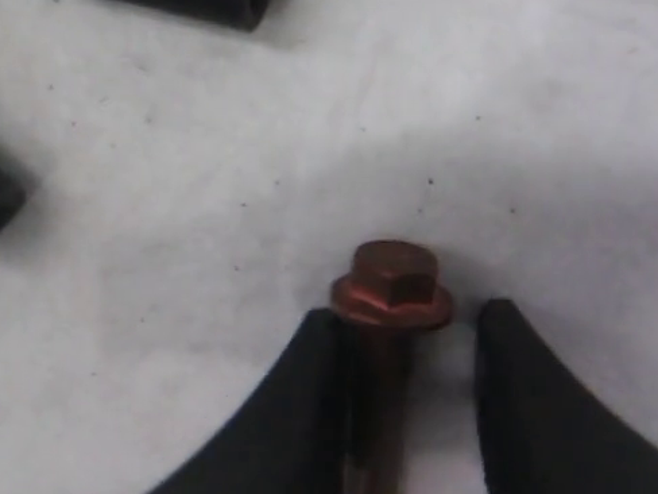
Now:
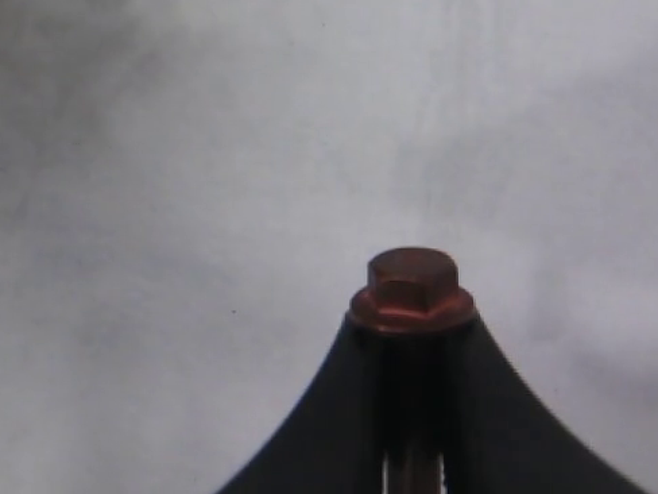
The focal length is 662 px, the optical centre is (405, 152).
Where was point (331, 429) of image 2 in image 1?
on the gripper
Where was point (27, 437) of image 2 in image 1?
out of view
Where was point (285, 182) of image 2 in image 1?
out of view
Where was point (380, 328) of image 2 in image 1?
on the gripper
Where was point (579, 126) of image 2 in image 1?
out of view
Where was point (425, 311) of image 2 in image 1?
on the gripper
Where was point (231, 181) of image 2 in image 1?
out of view
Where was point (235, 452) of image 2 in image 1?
out of view
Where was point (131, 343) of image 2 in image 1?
out of view
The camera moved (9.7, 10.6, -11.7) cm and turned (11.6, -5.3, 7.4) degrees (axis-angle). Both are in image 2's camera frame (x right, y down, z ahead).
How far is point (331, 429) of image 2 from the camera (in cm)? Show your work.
Same point in image 1: it moves with the camera, so can't triangulate
Estimated depth ≈ 7.5 cm
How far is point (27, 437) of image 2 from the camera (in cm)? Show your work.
Same point in image 1: out of view, so can't triangulate
Estimated depth ≈ 22.1 cm
